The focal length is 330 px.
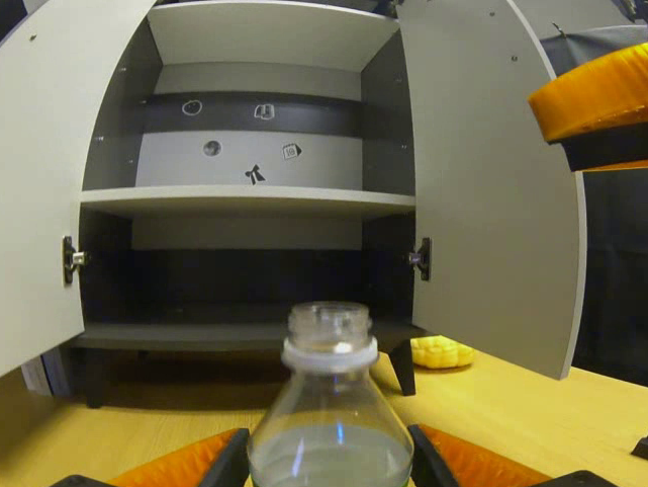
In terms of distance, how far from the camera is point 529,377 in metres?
0.47

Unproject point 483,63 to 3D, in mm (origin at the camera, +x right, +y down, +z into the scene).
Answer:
(178, -240, 283)

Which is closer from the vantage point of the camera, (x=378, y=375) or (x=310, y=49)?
(x=378, y=375)

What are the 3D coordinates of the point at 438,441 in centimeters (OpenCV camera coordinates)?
(4.8, 9.3, 10.5)

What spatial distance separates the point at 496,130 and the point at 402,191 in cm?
23.5

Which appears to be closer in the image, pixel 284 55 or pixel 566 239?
pixel 566 239

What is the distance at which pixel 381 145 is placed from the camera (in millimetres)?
598

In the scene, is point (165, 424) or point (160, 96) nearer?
point (165, 424)

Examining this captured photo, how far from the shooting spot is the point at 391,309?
1.700ft

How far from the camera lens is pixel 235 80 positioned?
2.182 feet

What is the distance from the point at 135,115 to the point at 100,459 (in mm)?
683

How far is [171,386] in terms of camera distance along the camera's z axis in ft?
1.47

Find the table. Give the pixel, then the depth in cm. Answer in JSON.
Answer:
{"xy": [551, 417], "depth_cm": 32.1}

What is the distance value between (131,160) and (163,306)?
0.35 metres

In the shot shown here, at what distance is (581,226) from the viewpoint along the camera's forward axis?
0.20 m

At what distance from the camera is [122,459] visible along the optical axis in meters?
0.24

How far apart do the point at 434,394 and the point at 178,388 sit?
42.1cm

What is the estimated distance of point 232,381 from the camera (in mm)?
498
